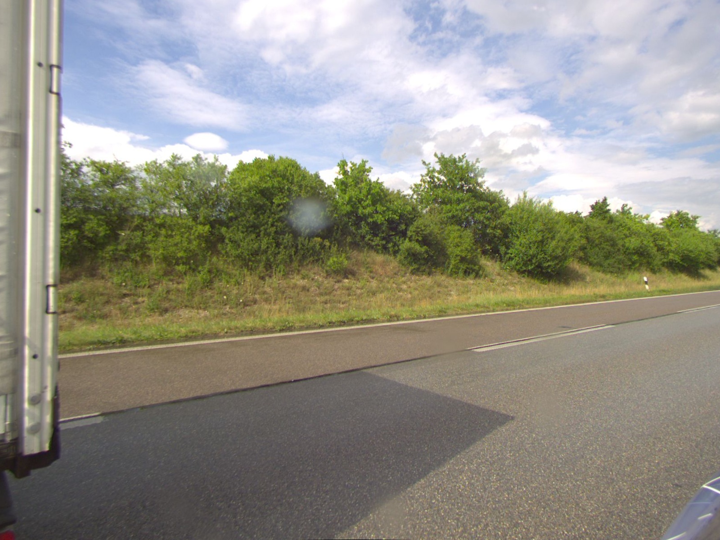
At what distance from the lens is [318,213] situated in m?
20.5

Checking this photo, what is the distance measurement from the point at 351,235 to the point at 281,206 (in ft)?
16.5

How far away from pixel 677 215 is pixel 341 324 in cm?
6345

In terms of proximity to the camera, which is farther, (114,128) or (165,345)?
(165,345)

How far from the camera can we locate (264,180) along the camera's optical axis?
19347 mm

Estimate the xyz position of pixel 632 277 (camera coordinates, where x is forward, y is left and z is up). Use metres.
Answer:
(38.28, -23.21, -0.59)

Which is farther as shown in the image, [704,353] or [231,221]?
[231,221]

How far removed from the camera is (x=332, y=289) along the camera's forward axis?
62.2 feet

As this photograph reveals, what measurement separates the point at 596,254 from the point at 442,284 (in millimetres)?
21453

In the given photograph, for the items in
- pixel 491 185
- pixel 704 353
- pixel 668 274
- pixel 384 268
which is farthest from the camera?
pixel 668 274

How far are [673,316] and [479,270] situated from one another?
13.2 m

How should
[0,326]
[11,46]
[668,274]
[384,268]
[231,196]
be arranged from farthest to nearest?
[668,274] > [384,268] > [231,196] > [0,326] > [11,46]

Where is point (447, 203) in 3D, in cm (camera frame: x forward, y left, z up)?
(2932, -576, 420)

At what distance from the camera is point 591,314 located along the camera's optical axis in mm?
13902

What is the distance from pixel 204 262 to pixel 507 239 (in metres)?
20.8

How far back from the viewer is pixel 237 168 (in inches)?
814

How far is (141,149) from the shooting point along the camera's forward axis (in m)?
1.57

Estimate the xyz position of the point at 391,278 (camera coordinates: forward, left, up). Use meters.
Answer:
(21.64, -1.53, -0.40)

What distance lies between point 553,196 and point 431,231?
12511 mm

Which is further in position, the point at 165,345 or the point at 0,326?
the point at 0,326

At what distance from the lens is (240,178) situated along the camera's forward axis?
20736 millimetres

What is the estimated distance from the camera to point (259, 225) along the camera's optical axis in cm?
1872

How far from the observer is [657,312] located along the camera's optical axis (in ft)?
48.2
